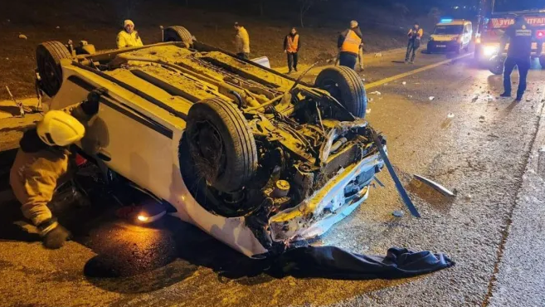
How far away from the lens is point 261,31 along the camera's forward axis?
19927mm

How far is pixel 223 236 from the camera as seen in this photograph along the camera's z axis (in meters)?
3.34

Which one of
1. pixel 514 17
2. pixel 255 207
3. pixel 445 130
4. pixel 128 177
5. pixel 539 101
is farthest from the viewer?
pixel 514 17

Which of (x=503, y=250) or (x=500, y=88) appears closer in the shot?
(x=503, y=250)

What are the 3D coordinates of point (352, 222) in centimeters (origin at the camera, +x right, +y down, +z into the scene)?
(76, 66, 404)

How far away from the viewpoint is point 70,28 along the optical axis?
47.8 ft

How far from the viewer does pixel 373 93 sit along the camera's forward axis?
964 cm

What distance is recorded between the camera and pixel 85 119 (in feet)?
12.6

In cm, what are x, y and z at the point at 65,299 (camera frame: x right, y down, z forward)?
(-146, 102, 296)

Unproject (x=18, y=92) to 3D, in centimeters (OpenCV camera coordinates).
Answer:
(-514, -123, 850)

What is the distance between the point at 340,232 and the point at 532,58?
12024 mm

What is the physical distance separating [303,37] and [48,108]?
16.7m

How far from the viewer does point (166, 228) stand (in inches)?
153

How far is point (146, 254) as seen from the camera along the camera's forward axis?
11.5ft

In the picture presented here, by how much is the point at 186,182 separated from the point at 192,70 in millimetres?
1766

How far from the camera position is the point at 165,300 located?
2.97 meters

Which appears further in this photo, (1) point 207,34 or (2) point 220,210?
(1) point 207,34

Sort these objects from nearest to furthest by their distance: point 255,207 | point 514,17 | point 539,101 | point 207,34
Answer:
1. point 255,207
2. point 539,101
3. point 514,17
4. point 207,34

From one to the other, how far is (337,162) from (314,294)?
104cm

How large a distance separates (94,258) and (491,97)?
8713 mm

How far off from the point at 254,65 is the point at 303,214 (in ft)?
8.65

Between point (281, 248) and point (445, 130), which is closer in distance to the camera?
point (281, 248)

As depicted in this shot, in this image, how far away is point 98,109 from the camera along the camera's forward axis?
382 cm
